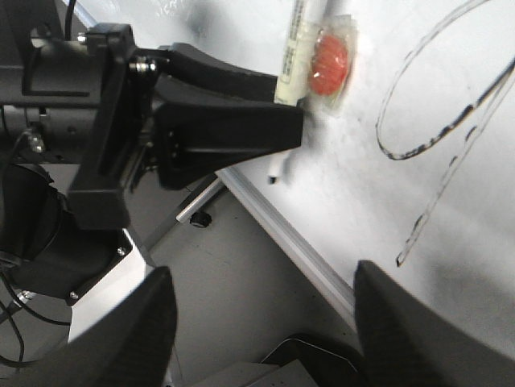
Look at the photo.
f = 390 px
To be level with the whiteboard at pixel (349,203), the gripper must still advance 4.1in.
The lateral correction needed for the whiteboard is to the right.
